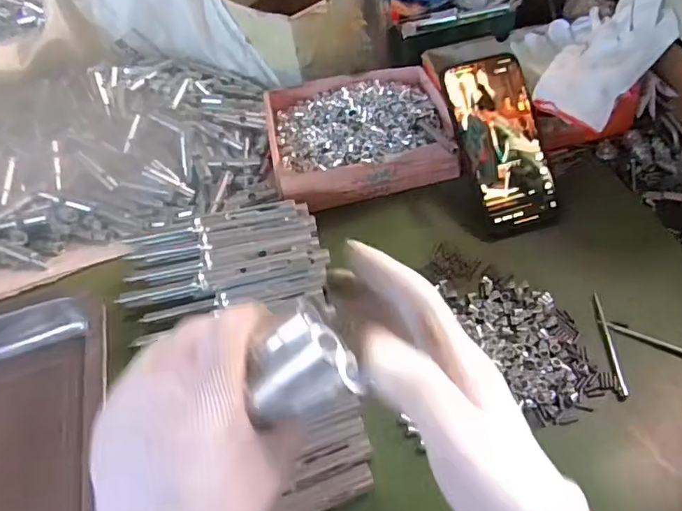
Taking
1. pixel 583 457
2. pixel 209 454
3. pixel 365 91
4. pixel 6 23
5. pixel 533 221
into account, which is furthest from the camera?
pixel 6 23

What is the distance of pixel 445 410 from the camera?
8.28 inches

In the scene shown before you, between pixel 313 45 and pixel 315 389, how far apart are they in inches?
18.34

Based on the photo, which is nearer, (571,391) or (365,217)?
(571,391)

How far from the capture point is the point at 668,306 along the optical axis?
0.40 metres

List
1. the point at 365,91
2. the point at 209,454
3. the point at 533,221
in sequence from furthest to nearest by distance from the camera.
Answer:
the point at 365,91 → the point at 533,221 → the point at 209,454

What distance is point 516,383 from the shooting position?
14.78 inches

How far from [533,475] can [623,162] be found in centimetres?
39.5

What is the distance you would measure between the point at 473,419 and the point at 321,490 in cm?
16.9

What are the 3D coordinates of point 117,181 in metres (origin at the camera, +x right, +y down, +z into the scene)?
(-0.211, -0.071, 0.554)

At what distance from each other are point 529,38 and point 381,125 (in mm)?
213

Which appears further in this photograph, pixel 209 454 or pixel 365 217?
pixel 365 217

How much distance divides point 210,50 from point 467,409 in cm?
57.3

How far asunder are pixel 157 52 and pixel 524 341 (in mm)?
547

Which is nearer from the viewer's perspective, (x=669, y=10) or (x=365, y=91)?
(x=669, y=10)

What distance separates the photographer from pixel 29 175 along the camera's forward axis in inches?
21.94

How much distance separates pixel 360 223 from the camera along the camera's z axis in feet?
1.69

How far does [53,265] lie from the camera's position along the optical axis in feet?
1.72

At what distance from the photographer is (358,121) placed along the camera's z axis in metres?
0.53

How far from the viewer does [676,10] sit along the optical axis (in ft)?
1.44

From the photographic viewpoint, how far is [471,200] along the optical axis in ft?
1.64

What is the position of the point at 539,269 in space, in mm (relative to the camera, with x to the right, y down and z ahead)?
(173, 12, 450)

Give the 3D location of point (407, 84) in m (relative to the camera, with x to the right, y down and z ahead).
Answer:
(0.075, -0.186, 0.586)
